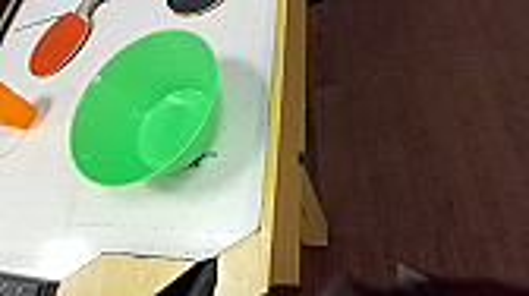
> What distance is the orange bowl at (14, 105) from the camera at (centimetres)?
49.5 centimetres
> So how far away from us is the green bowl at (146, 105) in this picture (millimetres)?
417 millimetres
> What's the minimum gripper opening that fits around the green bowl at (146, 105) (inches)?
7.0 inches
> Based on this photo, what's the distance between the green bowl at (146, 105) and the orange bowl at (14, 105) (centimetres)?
27.5 centimetres
